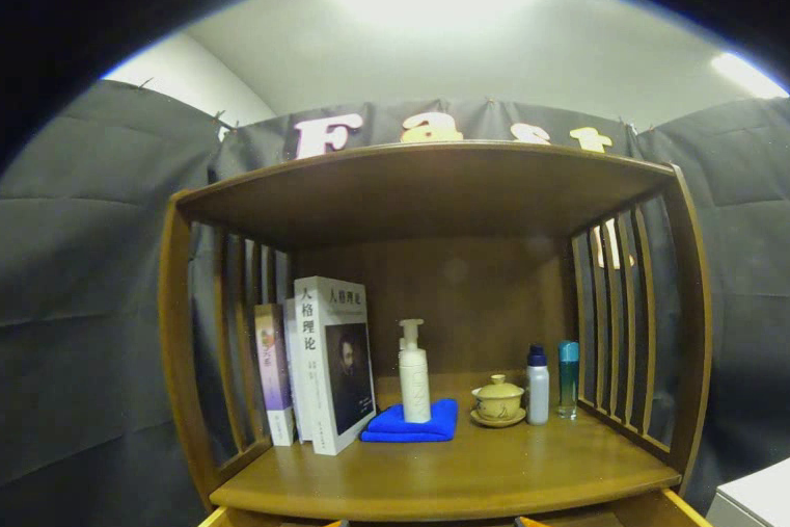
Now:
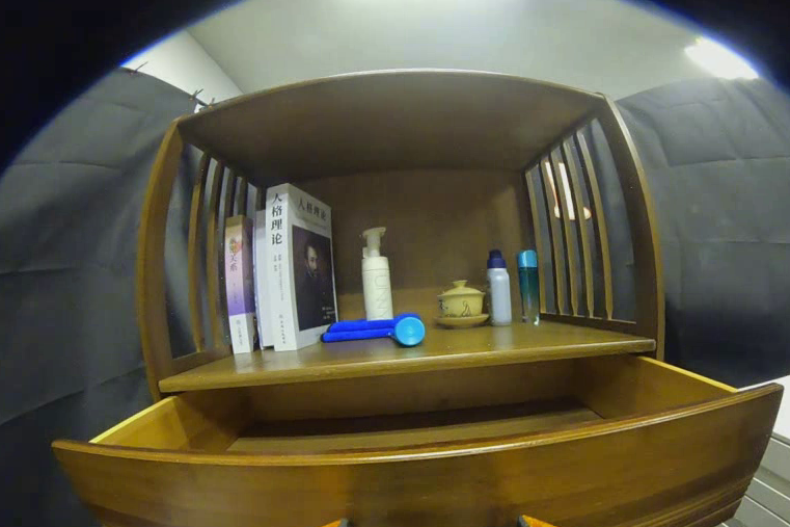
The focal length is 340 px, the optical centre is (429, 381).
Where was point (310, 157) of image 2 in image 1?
[340, 230]
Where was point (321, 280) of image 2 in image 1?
[357, 374]
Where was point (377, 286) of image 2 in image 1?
[414, 383]
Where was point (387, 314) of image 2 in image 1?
[424, 412]
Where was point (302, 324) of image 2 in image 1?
[340, 428]
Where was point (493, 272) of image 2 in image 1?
[533, 371]
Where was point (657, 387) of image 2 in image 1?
[671, 523]
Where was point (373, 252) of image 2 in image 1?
[410, 345]
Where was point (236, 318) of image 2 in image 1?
[274, 413]
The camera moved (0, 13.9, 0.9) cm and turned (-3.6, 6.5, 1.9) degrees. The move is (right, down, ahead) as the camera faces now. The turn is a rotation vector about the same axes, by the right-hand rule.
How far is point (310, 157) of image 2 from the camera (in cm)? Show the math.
Same point in image 1: (340, 230)
Lens distortion: too large to triangulate
Estimated depth ≈ 42.9 cm
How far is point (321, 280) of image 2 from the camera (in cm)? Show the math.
Same point in image 1: (357, 374)
Lens distortion: too large to triangulate
Estimated depth ≈ 49.5 cm
